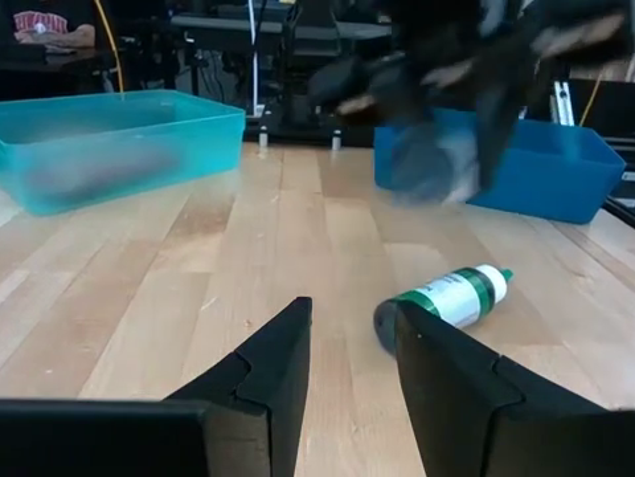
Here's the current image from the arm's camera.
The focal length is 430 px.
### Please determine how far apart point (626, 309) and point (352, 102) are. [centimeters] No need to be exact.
That's roughly 26 cm.

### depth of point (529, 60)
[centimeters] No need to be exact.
Somewhere near 24 cm.

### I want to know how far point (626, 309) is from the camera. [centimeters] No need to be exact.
Depth: 32 cm.

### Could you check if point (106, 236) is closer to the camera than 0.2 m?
Nope

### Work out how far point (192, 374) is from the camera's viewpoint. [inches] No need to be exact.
Depth: 9 in.

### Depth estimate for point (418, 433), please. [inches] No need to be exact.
3 in from the camera.

